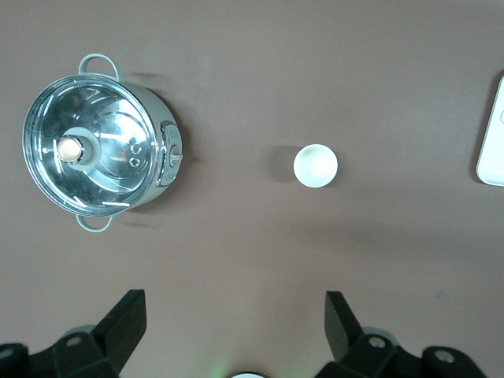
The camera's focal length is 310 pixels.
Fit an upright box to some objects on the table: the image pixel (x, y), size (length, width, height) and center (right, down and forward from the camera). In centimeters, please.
1. white electric cooking pot: [100, 146]; [31.8, 24.8, 18.9]; [-29.6, -6.3, 56.6] cm

